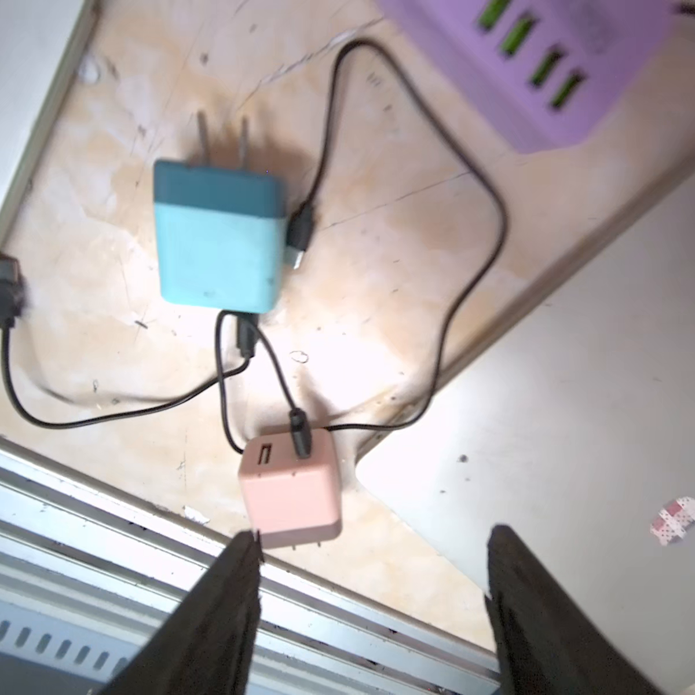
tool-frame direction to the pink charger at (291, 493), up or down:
Down.
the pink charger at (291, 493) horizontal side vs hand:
Left.
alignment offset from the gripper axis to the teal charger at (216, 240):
Left by 5 cm; up by 6 cm.
